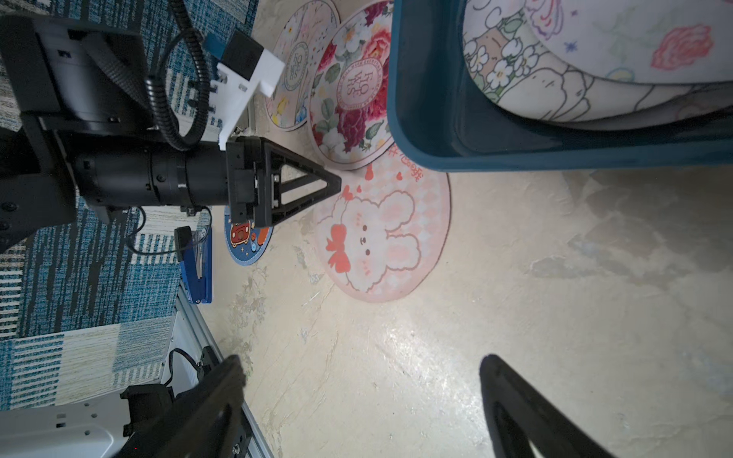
Which is nearer to the camera, would you say: the rose coaster at (302, 63) or the surface at (476, 307)? Answer: The surface at (476, 307).
the camera and the bunny coaster at (380, 234) more than 0.11 m apart? Answer: Yep.
Now find how far the rose coaster at (302, 63) is from the surface at (275, 197). No need to be exact. Answer: 0.25 m.
